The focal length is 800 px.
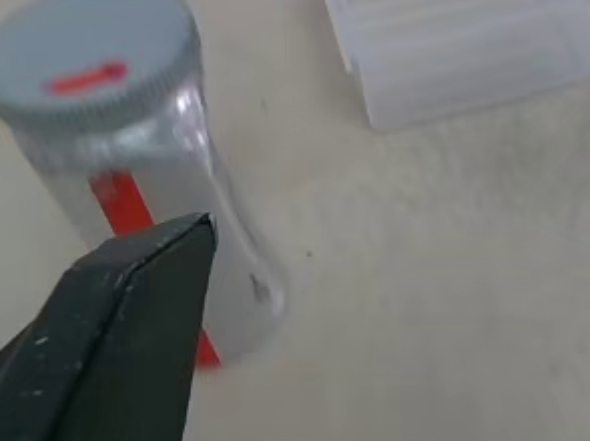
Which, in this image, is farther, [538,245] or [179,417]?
[538,245]

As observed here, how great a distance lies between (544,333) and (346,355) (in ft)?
0.198

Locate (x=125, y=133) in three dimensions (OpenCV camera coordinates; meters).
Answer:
(-0.038, -0.020, 0.186)

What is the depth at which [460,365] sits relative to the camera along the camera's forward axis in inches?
9.08

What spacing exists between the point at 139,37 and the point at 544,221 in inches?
5.71

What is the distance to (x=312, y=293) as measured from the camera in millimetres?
256

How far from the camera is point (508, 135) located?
28.3cm

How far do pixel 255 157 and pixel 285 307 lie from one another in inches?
2.62

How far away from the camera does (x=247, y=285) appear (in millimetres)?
238

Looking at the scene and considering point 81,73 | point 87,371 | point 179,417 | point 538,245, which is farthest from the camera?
point 538,245

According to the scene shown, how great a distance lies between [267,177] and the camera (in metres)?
0.289

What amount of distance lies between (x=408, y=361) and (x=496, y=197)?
70mm

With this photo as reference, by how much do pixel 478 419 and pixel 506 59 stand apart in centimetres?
14.2

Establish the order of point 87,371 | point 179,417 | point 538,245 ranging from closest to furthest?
point 87,371, point 179,417, point 538,245

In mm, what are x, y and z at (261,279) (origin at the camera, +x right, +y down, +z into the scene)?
(-9, 18, 245)

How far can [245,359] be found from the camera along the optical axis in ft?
0.804

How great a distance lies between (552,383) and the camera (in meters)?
0.221

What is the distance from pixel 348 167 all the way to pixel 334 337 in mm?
70

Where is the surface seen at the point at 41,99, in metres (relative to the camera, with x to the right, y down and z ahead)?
(-0.054, -0.026, 0.177)

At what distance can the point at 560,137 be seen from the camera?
10.98 inches

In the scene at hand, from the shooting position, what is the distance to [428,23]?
0.325 meters

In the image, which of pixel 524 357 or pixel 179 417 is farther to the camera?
pixel 524 357
